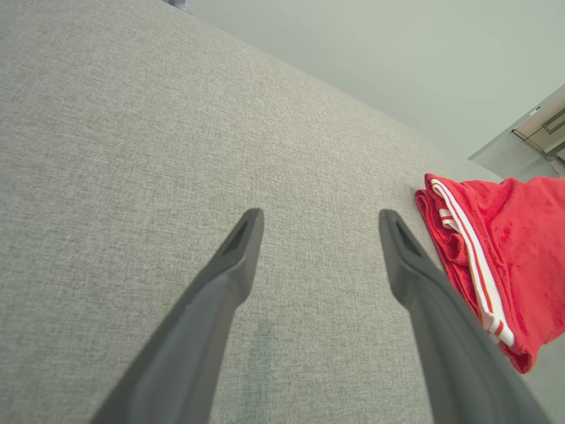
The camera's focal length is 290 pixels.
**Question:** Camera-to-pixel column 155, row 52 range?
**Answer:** 23.9 cm

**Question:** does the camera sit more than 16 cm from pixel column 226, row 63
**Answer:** Yes

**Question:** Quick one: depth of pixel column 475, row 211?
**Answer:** 26.3 cm

